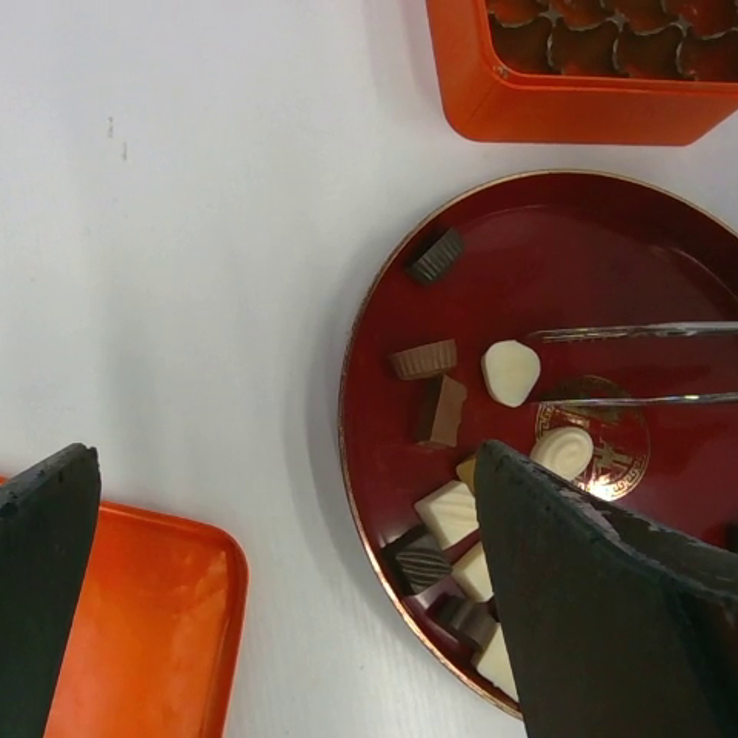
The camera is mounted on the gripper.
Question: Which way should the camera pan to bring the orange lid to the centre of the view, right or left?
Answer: left

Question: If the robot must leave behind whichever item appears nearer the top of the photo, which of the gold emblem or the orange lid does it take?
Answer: the orange lid

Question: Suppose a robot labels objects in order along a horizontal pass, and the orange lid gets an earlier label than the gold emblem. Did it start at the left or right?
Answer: left

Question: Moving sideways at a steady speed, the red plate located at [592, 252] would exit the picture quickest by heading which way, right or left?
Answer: right

